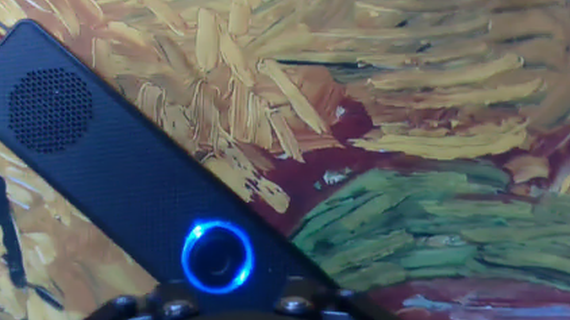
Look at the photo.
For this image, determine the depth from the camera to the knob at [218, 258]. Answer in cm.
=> 30.5 centimetres
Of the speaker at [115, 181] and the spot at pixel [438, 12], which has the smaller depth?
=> the speaker at [115, 181]
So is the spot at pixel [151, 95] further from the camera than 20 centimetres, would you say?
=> yes
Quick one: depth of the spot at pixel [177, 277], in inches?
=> 12.0 inches
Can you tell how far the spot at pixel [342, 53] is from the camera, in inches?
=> 14.6 inches
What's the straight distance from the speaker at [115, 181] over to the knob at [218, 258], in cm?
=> 6.4 centimetres
